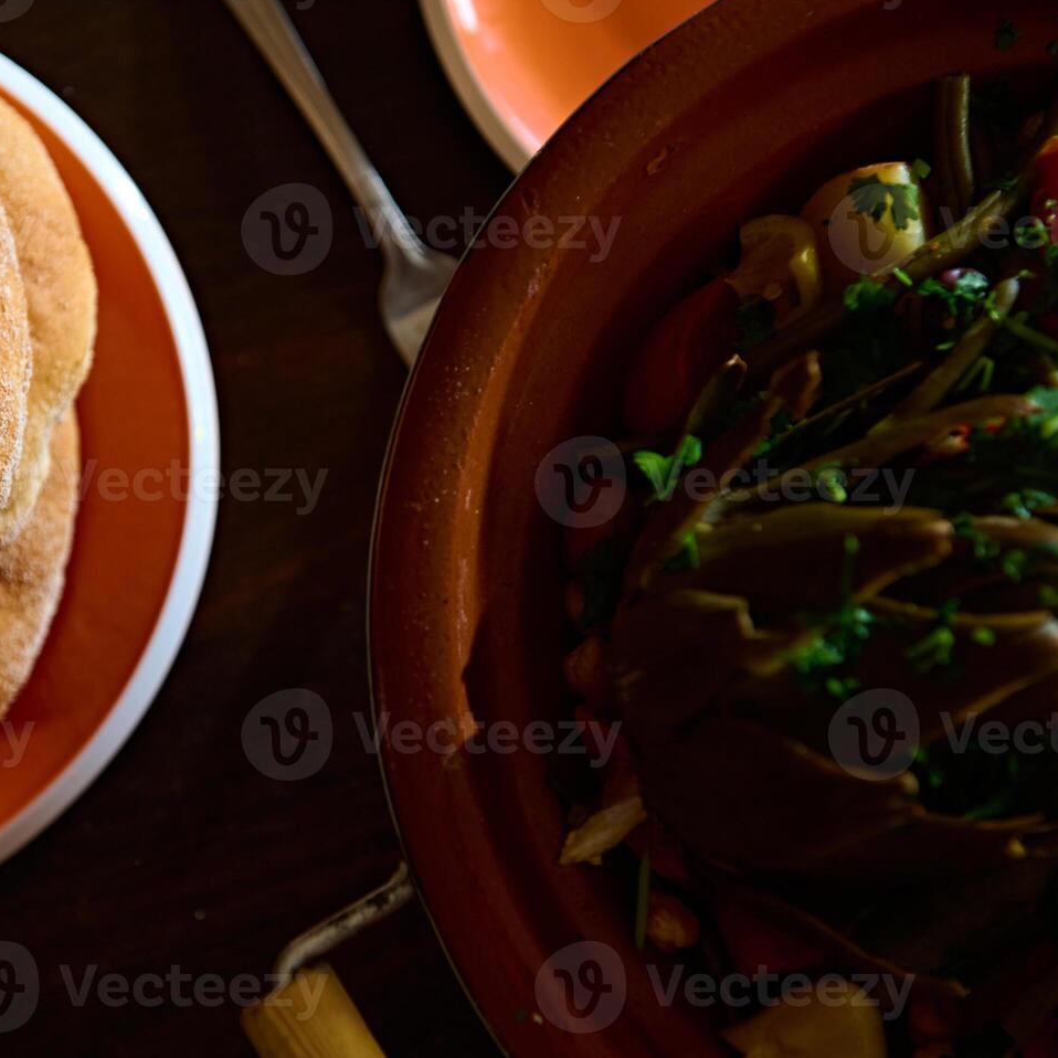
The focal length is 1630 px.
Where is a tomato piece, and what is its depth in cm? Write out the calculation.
Position in the image: (680, 359)
Edges: (634, 432), (728, 284)
Size in the image = √((728 - 634)² + (432 - 284)²) = 175 px
True size ≈ 4.2 cm
Distance = focal length · true size / size in the image = 1630 · 4.2 / 175 = 39.1 cm
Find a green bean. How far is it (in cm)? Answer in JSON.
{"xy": [943, 241], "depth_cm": 37.5}
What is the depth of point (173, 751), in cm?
51.7
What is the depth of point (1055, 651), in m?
0.32
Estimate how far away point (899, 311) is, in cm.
37.3
